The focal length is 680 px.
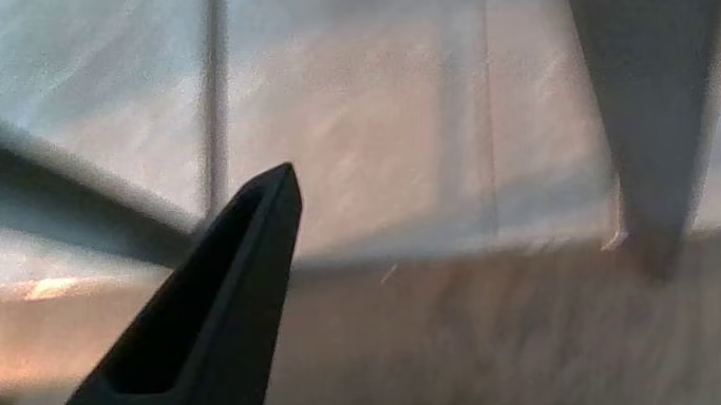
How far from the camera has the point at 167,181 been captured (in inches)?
27.87

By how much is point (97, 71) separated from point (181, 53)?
104mm

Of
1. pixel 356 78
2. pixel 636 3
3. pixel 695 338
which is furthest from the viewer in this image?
pixel 356 78

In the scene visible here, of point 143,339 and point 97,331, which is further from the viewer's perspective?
point 97,331

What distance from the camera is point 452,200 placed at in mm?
583

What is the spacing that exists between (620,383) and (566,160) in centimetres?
18.4

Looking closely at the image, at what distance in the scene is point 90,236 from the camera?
0.436 m

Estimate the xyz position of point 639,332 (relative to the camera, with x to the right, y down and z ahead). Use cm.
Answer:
(21.5, 10.1, 49.8)

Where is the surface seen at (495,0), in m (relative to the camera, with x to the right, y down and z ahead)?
(0.124, -0.186, 0.610)

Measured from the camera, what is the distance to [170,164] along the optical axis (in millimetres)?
711

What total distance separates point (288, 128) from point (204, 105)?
0.100 m

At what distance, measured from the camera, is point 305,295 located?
62.3 centimetres

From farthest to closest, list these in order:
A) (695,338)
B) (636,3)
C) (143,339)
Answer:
(695,338) > (636,3) > (143,339)

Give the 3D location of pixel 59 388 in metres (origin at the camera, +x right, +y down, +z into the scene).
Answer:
(-0.284, 0.179, 0.708)

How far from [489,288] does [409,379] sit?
0.101m

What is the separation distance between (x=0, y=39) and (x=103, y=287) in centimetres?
34.4

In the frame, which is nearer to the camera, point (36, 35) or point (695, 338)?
point (695, 338)

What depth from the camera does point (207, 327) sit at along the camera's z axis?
79mm

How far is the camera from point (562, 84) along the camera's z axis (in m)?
0.566

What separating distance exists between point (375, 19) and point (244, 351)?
0.603 meters

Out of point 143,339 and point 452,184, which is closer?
point 143,339

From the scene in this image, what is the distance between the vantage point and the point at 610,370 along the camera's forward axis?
0.500m

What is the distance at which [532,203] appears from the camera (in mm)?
554
